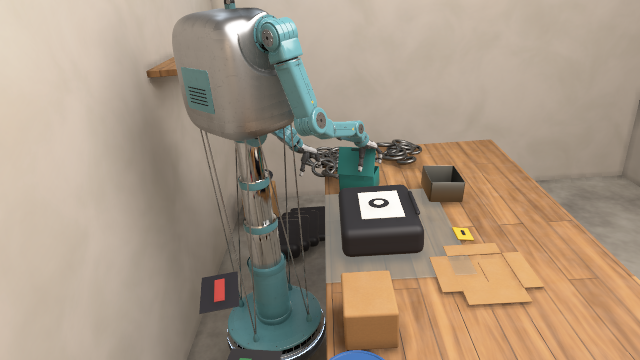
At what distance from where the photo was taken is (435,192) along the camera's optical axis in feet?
5.822

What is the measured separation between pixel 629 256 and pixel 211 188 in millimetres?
2658

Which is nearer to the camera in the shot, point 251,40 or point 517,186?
point 251,40

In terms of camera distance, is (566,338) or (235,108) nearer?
(566,338)

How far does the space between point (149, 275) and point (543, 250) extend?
5.023ft

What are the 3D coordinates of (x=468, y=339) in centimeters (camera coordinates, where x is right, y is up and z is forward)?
(38.9, -41.7, 113.0)

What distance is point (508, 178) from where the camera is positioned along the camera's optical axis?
6.435ft

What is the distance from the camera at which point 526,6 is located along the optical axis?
3.106 meters

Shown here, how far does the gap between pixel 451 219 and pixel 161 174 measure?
1314 mm

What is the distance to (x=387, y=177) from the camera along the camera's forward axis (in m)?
2.068

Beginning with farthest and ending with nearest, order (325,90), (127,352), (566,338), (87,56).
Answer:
(325,90)
(127,352)
(87,56)
(566,338)

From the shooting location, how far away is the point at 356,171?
6.150 ft

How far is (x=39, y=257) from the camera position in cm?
117.0

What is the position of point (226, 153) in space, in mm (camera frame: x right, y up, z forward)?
(-709, 201, 3273)

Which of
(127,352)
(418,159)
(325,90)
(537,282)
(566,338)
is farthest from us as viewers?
(325,90)

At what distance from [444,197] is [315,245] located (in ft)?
4.548

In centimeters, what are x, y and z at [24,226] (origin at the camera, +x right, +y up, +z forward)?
(-76.7, -12.1, 112.2)

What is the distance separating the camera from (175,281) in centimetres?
211.0

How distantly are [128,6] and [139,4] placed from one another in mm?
120

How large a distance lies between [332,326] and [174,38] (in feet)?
3.573

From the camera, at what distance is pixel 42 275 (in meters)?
1.177

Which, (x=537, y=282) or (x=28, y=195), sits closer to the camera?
(x=28, y=195)

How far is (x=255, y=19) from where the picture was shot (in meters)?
1.370
